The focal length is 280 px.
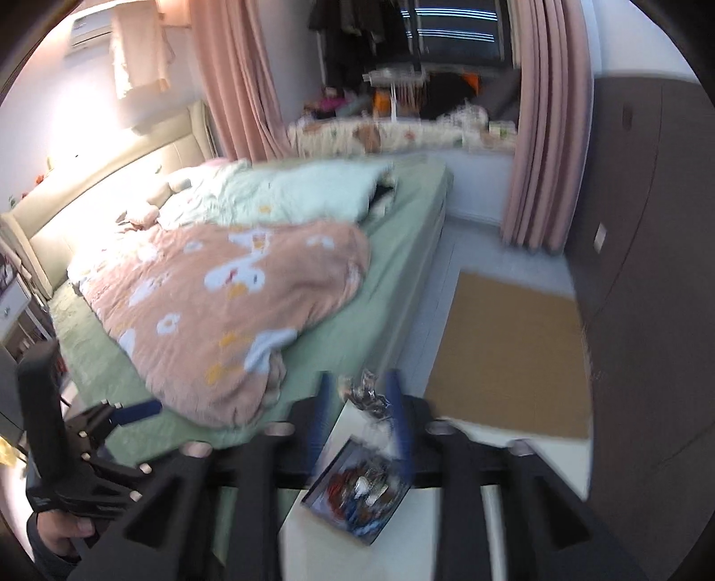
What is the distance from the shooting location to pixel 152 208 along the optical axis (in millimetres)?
1043

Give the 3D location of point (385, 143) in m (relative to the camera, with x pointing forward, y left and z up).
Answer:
(1.489, -0.174, 1.009)

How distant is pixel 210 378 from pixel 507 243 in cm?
171.9

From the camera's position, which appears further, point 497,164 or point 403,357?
point 497,164

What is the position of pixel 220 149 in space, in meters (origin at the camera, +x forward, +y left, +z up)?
(1.935, 1.224, 1.403)

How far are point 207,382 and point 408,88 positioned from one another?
7.865 feet

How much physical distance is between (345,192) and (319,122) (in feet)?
4.303

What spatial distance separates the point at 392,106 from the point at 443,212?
30.96 inches

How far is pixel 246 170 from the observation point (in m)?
1.204

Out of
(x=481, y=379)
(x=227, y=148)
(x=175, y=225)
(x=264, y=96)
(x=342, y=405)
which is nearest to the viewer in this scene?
(x=342, y=405)

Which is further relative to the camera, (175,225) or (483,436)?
(175,225)

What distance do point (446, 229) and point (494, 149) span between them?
624 mm

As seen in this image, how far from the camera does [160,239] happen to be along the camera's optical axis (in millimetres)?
955

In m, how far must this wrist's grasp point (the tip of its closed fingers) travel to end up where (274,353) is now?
0.383

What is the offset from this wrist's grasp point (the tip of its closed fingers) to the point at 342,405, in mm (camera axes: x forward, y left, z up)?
(319, 26, -132)

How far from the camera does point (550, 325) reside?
1035 mm

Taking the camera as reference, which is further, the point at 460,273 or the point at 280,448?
the point at 460,273

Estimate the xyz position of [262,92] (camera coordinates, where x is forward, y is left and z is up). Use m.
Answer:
(1.408, 0.665, 1.502)

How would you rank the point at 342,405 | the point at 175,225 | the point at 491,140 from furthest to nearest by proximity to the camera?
1. the point at 491,140
2. the point at 175,225
3. the point at 342,405

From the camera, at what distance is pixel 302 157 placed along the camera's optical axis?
1.759 metres

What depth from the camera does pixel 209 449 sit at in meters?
0.064

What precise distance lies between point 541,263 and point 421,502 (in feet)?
5.086

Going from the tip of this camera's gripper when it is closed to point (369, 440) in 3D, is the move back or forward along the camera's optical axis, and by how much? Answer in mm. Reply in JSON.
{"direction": "forward", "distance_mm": 260}

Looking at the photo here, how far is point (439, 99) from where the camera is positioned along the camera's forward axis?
1.369 metres

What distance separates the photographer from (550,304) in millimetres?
1126

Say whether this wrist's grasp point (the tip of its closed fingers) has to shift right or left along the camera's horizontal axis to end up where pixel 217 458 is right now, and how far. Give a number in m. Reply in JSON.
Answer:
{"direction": "left", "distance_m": 0.043}

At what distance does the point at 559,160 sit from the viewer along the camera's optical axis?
99.3cm
